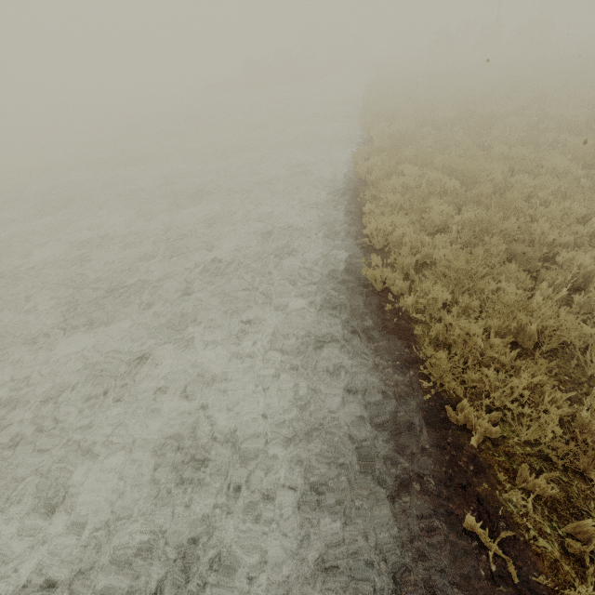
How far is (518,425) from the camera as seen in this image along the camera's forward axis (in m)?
3.13

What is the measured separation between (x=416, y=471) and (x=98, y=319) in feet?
18.7

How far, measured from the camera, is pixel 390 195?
22.3 ft

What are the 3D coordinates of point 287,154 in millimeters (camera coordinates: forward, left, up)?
(12430, 408, 5962)

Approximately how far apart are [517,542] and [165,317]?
5350 mm

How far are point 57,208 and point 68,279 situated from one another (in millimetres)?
5514

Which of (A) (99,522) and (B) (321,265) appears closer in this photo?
(A) (99,522)

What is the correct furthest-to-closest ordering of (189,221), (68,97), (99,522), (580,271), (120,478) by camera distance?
1. (68,97)
2. (189,221)
3. (580,271)
4. (120,478)
5. (99,522)

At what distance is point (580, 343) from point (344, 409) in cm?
279

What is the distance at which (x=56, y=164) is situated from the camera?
52.5 ft

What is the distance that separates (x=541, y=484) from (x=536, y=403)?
3.05 ft

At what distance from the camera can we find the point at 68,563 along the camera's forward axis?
286 cm

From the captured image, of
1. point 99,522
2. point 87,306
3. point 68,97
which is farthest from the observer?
point 68,97

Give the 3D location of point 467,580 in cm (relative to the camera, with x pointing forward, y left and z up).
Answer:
(235, -134, -224)

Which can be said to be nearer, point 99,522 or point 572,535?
point 572,535

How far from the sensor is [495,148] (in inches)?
322

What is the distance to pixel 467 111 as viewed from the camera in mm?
11352

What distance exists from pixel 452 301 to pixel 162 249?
252 inches

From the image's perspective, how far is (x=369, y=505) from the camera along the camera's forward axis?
2846 millimetres

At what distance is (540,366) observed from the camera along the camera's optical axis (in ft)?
9.92

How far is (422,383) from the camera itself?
3.66 metres

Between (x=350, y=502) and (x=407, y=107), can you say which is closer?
(x=350, y=502)
